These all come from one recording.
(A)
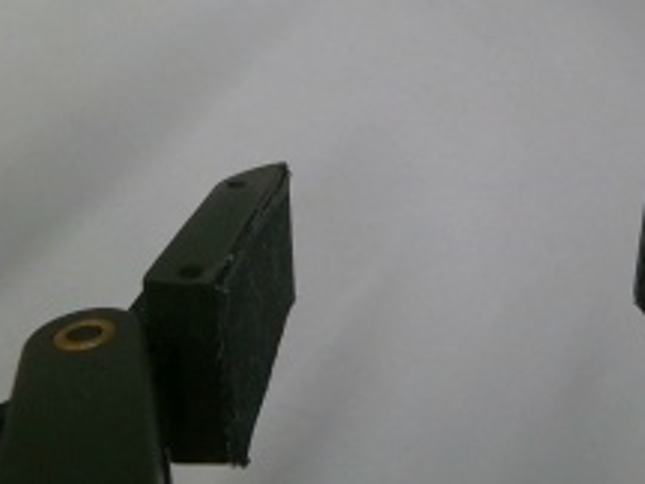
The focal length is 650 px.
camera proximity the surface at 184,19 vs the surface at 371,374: The surface at 371,374.
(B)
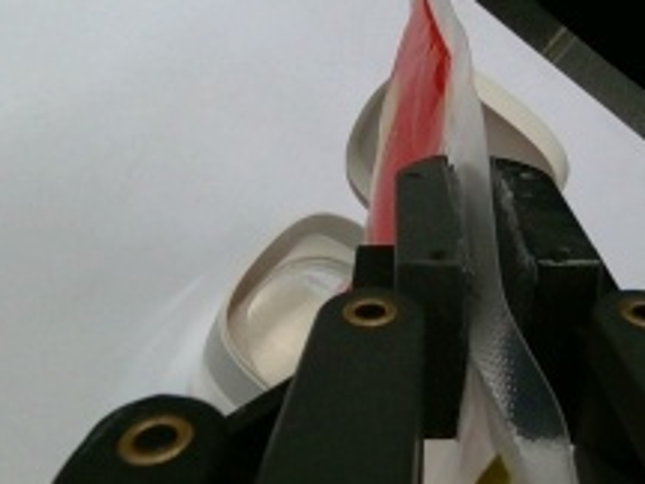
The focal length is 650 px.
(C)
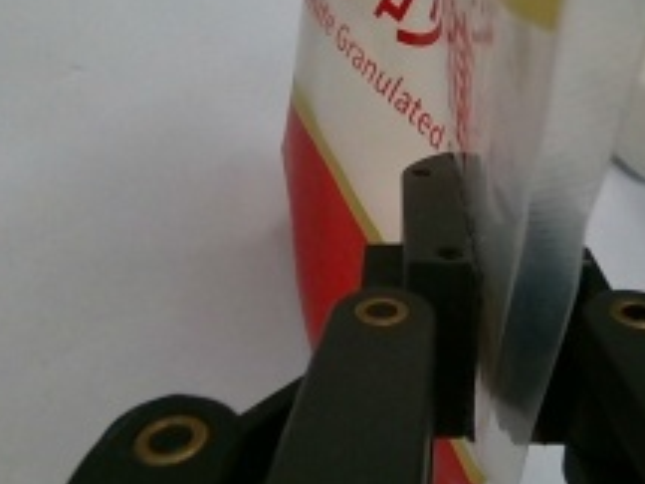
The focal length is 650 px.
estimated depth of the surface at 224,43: 22.3 centimetres.
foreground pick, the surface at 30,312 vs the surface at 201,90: The surface at 30,312.
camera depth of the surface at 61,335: 17.1 centimetres.
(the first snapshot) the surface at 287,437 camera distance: 15.8 centimetres.
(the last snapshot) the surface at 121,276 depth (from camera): 18.1 centimetres.
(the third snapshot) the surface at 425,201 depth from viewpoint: 9.6 centimetres.
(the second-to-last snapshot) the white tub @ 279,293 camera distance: 26.5 centimetres.
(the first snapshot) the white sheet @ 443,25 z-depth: 21.1 centimetres.
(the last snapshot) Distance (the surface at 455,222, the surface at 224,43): 15.6 centimetres.
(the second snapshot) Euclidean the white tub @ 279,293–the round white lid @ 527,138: 11.9 centimetres.
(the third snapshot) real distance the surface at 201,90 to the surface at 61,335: 8.7 centimetres.
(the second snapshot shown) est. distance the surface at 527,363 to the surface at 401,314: 1.9 centimetres.
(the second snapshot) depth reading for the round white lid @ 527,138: 19.5 centimetres.
